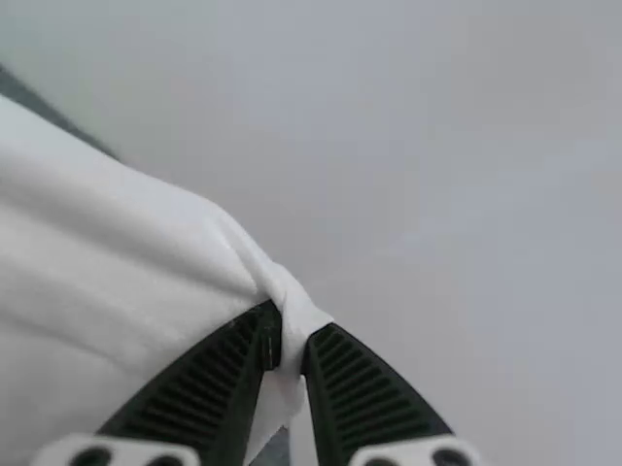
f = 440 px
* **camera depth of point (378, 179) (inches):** 25.0
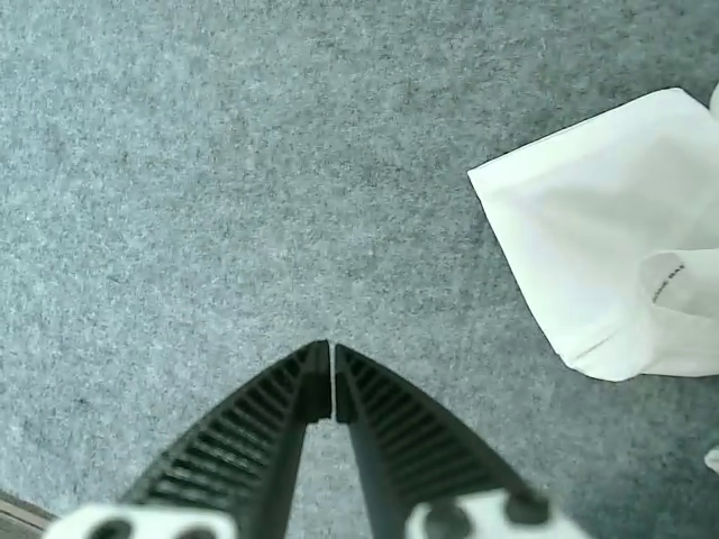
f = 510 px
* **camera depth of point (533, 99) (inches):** 10.4
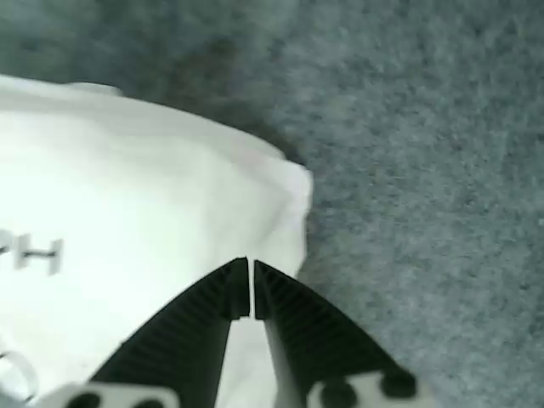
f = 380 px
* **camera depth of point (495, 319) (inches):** 7.6
